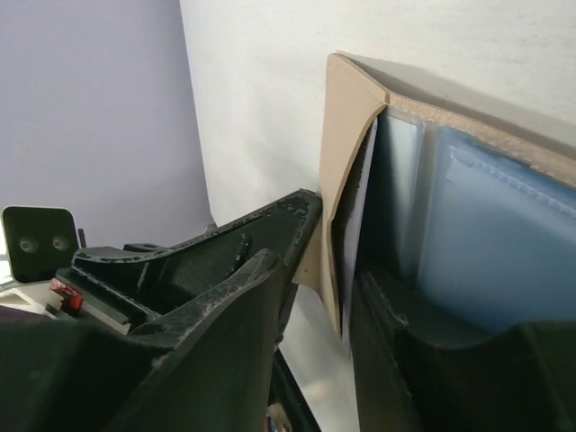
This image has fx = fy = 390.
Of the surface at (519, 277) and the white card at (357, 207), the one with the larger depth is the white card at (357, 207).
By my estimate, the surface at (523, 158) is eight centimetres from the camera.
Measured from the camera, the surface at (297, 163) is twenty-one centimetres away.
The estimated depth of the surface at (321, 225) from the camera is seventeen centimetres.
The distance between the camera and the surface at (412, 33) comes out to eleven centimetres.
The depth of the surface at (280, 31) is twenty centimetres.
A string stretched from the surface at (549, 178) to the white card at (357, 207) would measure six centimetres.
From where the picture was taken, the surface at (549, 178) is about seven centimetres away.
